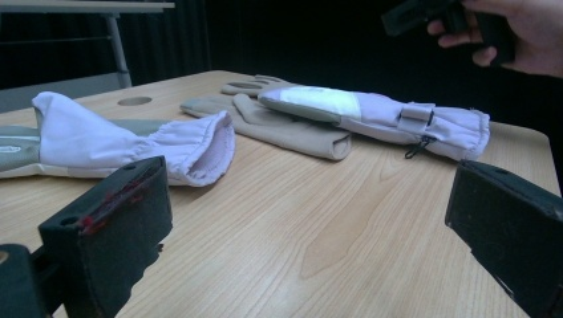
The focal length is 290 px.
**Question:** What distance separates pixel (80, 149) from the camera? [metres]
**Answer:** Somewhere near 0.230 meters.

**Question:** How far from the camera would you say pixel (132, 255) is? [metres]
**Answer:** It's 0.072 meters away.

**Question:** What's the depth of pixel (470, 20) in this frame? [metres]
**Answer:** It's about 0.331 meters away.

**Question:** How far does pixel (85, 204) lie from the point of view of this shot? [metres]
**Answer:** 0.063 meters from the camera.

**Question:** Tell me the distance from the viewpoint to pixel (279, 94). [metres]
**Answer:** Pixel (279, 94) sits about 0.332 meters away.

